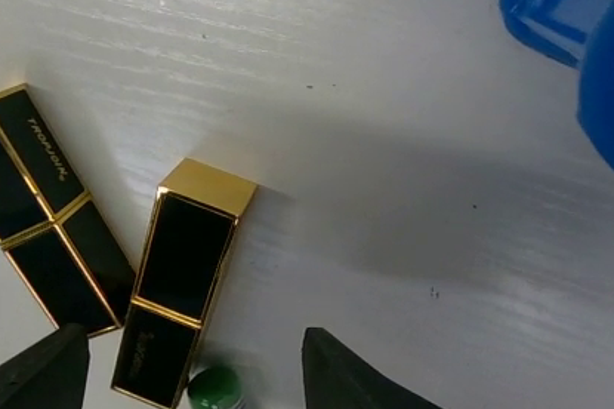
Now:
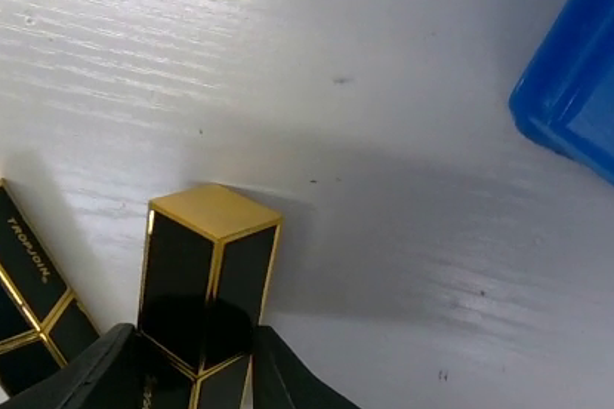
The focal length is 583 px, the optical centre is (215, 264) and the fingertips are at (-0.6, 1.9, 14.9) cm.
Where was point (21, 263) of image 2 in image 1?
[39, 160]
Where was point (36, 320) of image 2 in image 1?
[50, 211]
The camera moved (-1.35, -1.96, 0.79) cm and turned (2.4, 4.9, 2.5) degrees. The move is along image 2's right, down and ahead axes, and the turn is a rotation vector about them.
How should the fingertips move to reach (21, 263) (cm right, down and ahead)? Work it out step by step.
In image 1: (39, 160)
Lens distortion: small
Corrected for the turn = (39, 160) rotated by (-2.4, -4.9, -2.5) degrees = (-20, 191)
Shift in y = 191 - 263 = -72 px
Pixels from centre = 191 - 264 = -73 px
Depth = (focal length · move down - pixels from centre · move ahead) / shift = (583 · (-1.96) - (-73) · 0.79) / (-72) = (-1142.68 - (-57.67)) / (-72) = -1085.01 / (-72) = 15.1 cm
Right of the camera = (x - centre x) · depth / focal length = (21 - 215) · 15.1 / 583 = -5.0 cm
Down from the camera = (y - centre y) · depth / focal length = (263 - 264) · 15.1 / 583 = 0.0 cm
Offset = (right, down, depth) - fingertips = (-5.0, 0.0, 15.1) - (-0.6, 1.9, 14.9) = (-4.4, -1.9, 0.2) cm
Between the fingers? no
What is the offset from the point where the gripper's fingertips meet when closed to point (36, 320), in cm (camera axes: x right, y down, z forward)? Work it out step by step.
In image 1: (50, 211)
Lens distortion: small
Corrected for the turn = (50, 211) rotated by (-2.4, -4.9, -2.5) degrees = (-6, 243)
Shift in y = 243 - 320 = -77 px
Pixels from centre = 243 - 264 = -21 px
Depth = (focal length · move down - pixels from centre · move ahead) / shift = (583 · (-1.96) - (-21) · 0.79) / (-77) = (-1142.68 - (-16.59)) / (-77) = -1126.09 / (-77) = 14.6 cm
Right of the camera = (x - centre x) · depth / focal length = (36 - 215) · 14.6 / 583 = -4.5 cm
Down from the camera = (y - centre y) · depth / focal length = (320 - 264) · 14.6 / 583 = 1.4 cm
Offset = (right, down, depth) - fingertips = (-4.5, 1.4, 14.6) - (-0.6, 1.9, 14.9) = (-3.9, -0.5, -0.3) cm
Between the fingers? maybe
